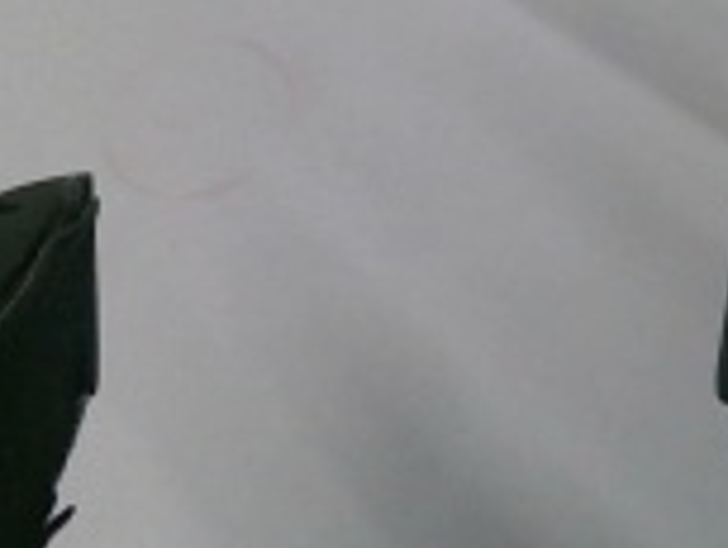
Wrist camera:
In terms of distance to the camera, between point (283, 483) and point (706, 7) the larger belongs to point (706, 7).
The depth of point (2, 111) is 21.3 centimeters.
Relative to the camera, point (268, 140) sits at a depth of 19.9 centimeters.
Measured from the camera, point (26, 121) is 21.0 centimeters away.
